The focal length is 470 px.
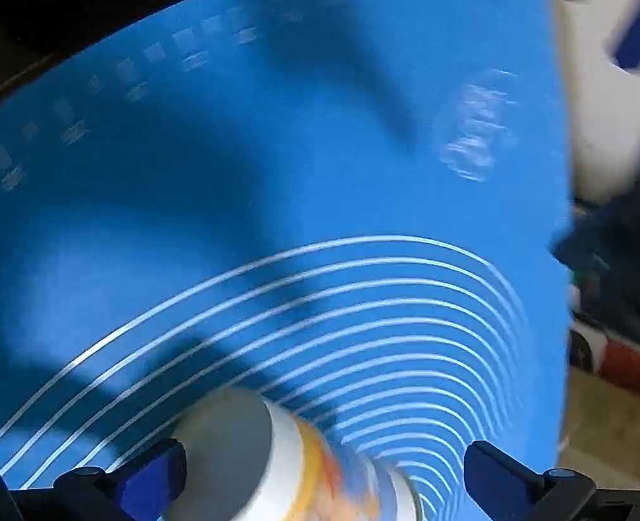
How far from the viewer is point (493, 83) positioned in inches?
8.50

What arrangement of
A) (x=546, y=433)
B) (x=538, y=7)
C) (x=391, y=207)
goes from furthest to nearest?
(x=546, y=433), (x=538, y=7), (x=391, y=207)

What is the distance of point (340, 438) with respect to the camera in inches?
8.14

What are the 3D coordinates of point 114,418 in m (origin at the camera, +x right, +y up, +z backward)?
(-0.063, -0.046, -0.130)

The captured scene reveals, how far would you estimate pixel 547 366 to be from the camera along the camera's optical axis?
1.231 feet

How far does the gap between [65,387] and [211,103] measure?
0.294 feet

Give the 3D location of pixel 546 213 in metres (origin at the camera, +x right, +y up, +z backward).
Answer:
(0.148, 0.035, -0.290)

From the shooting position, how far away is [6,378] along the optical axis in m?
0.105

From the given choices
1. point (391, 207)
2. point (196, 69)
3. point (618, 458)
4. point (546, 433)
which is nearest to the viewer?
point (196, 69)

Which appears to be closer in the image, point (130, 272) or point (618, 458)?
point (130, 272)

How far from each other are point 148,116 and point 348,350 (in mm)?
122

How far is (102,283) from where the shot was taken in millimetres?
120

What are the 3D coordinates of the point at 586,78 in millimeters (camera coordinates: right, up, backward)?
(697, 518, -1071)

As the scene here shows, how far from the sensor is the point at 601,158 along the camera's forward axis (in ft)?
3.809

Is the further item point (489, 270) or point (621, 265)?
point (489, 270)

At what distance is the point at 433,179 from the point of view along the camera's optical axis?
0.202 metres

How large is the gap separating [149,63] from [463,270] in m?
0.178

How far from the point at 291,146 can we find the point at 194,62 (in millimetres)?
43

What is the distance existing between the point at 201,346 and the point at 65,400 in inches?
1.85

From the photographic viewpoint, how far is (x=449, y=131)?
201mm

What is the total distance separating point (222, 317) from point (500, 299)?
189 mm

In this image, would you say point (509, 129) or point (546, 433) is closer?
point (509, 129)

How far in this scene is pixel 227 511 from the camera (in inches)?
4.52
